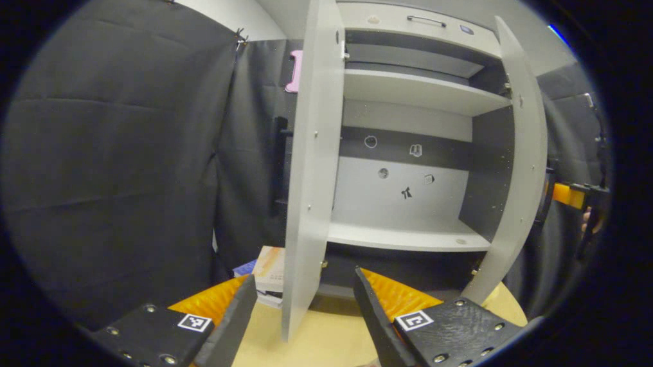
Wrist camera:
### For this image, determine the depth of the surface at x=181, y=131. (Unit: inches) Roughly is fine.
Roughly 29 inches

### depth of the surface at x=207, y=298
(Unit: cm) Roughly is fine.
Roughly 10 centimeters

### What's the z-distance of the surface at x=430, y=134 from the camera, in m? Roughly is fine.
Roughly 0.68 meters

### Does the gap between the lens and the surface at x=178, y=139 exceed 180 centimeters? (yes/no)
No

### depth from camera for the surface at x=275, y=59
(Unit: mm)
Roughly 922 millimeters

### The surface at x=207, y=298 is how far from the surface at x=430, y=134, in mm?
Roughly 798 millimeters

